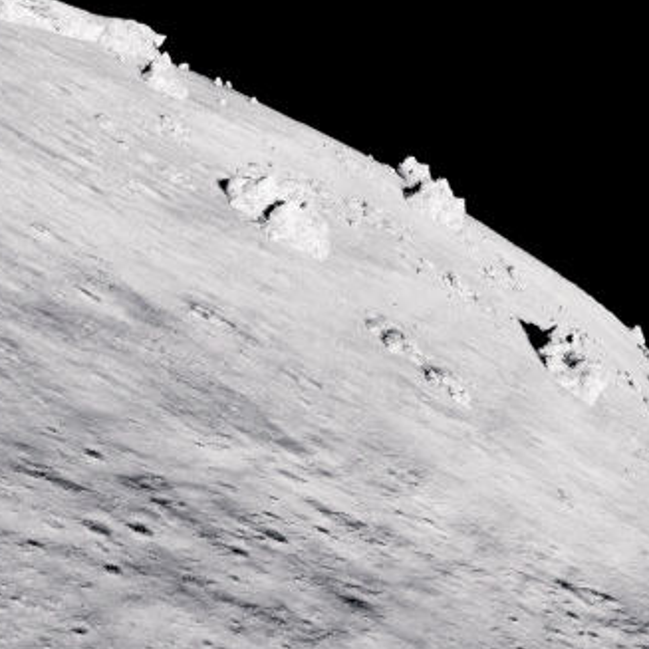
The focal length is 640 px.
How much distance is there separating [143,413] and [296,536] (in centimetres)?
503

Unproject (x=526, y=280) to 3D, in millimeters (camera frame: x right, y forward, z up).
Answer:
(20595, 63846, 4583)

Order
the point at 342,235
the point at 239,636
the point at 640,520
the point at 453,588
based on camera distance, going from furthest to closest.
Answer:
the point at 342,235 > the point at 640,520 > the point at 453,588 > the point at 239,636

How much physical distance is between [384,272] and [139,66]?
29.6 meters

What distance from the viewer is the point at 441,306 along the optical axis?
43832mm

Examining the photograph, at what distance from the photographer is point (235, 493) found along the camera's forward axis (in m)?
16.1

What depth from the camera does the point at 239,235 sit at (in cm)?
3374

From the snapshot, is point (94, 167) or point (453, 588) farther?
point (94, 167)

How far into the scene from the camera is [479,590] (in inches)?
742

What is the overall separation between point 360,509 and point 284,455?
8.85 ft

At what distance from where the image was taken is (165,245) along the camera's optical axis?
90.5ft

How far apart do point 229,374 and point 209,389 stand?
171 cm

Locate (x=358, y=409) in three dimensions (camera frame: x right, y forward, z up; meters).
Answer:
(1.35, 25.05, -3.24)

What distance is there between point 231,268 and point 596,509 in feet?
68.8

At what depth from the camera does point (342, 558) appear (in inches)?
640

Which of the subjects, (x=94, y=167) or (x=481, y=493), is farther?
(x=94, y=167)

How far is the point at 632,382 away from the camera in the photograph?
61583mm

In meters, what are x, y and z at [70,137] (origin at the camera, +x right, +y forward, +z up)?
(-12.89, 31.88, 9.56)

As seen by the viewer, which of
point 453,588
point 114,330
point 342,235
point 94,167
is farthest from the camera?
point 342,235

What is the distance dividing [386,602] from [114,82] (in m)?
42.4

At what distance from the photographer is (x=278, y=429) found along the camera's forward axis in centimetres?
2035

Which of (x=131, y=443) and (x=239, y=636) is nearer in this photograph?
(x=239, y=636)

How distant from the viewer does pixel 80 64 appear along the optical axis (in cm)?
4575
